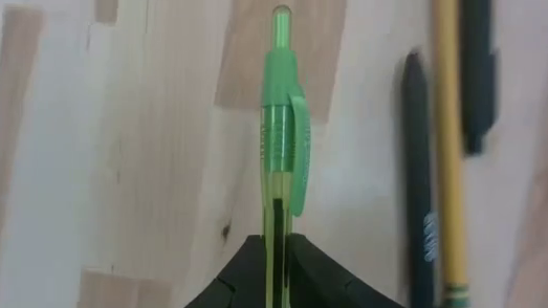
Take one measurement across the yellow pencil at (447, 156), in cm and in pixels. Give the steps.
Real span ≈ 1.1 cm
Edges: (437, 157), (463, 156)
Apparent span = √((463 − 437)² + (157 − 156)²) = 26 px
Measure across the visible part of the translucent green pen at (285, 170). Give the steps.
Real span ≈ 1.3 cm
Edges: (261, 170), (307, 170)
Apparent span = 307 − 261 = 46 px
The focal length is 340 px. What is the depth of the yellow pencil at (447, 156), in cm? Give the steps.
Distance = focal length × real span ÷ apparent span = 340 × 1.1 ÷ 26 = 14.4 cm
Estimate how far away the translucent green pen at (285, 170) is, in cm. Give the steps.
Distance = focal length × real span ÷ apparent span = 340 × 1.3 ÷ 46 = 9.6 cm
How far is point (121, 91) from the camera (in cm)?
13.6
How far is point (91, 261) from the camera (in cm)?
13.9
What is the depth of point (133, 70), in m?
0.14
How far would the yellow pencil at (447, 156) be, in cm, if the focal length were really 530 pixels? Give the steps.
Distance = focal length × real span ÷ apparent span = 530 × 1.1 ÷ 26 = 22.4 cm
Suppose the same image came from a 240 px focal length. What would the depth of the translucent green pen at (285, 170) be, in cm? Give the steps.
Distance = focal length × real span ÷ apparent span = 240 × 1.3 ÷ 46 = 6.8 cm
